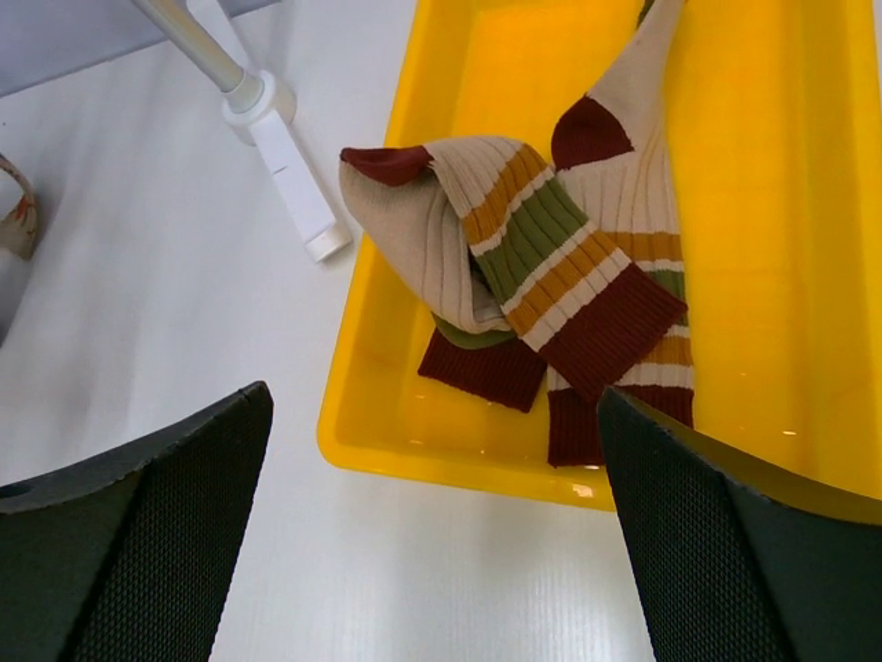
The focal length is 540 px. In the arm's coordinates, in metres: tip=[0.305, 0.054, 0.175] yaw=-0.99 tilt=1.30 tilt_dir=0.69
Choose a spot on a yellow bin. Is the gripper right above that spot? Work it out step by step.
Yellow bin: at (773, 88)
Going straight down, the gripper lands at: (522, 459)
Offset right in the image ≈ 0.152 m
Offset up in the image ≈ 0.211 m
Image right, in the arm's axes = (cos(yaw), sin(yaw)) = (cos(-0.99), sin(-0.99)) = (0.549, -0.836)
Image up, in the arm's axes = (-sin(yaw), cos(yaw)) = (0.836, 0.549)
Move = offset right · image right + offset up · image up = 0.152 · (0.549, -0.836) + 0.211 · (0.836, 0.549) = (0.260, -0.011) m
New position = tip + move = (0.305, 0.054) + (0.260, -0.011) = (0.565, 0.043) m
Length of the move = √(0.260² + (-0.011)²) = 0.260 m
Lined up (within 0.02 m)? 0.260 ≥ 0.02, so no
